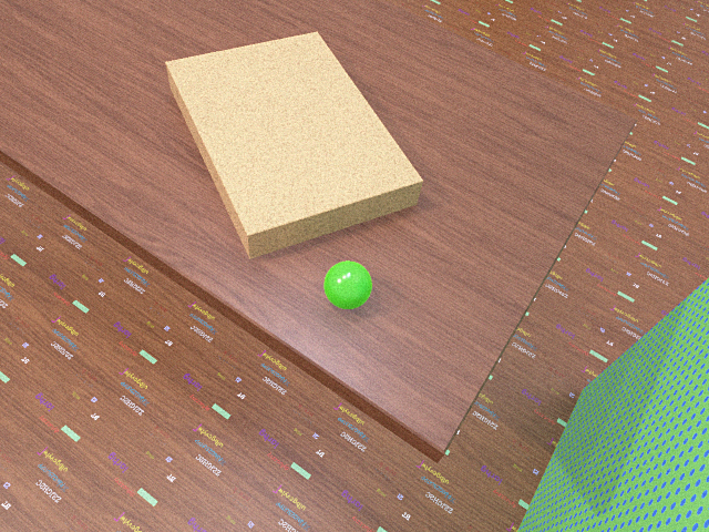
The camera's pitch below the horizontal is 55°.
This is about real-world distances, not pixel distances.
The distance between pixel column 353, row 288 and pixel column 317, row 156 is 15.6 cm.
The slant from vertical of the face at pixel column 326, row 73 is 90°.
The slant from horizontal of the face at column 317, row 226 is 90°.
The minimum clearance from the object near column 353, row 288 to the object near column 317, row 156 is 5.1 cm.
